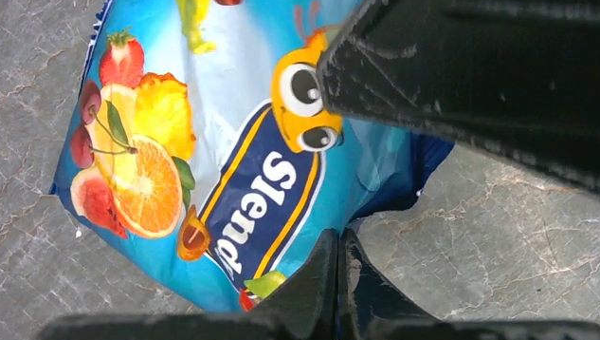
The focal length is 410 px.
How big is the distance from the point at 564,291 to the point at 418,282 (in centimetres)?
7.5

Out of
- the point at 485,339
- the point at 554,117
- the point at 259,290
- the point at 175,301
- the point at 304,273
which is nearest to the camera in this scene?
the point at 485,339

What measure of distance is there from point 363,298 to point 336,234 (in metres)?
0.052

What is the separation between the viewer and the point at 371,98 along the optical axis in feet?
0.269

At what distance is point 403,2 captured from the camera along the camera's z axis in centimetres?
6.9

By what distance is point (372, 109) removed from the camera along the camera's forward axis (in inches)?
3.28

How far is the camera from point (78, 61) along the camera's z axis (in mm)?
234

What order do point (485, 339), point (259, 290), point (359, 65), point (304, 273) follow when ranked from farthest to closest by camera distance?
point (259, 290)
point (304, 273)
point (359, 65)
point (485, 339)

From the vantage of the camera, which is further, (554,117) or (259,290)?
(259,290)

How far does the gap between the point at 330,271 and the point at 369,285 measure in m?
0.013

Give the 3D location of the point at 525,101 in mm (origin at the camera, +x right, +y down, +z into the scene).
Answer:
(34, -10, 58)

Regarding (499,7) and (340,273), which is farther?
(340,273)

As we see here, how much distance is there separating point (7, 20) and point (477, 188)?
0.865 feet

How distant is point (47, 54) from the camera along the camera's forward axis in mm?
238

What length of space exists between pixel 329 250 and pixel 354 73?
0.055m

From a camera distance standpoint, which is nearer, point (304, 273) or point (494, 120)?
point (494, 120)

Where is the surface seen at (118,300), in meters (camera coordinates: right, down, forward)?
(-0.109, 0.079, 0.256)

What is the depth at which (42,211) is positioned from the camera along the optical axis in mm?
257

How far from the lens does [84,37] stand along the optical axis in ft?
0.758

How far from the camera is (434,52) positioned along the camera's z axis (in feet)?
0.224

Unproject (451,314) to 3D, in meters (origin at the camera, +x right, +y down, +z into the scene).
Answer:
(0.082, 0.078, 0.211)

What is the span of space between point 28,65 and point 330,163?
0.647ft

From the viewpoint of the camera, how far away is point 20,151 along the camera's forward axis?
0.829ft
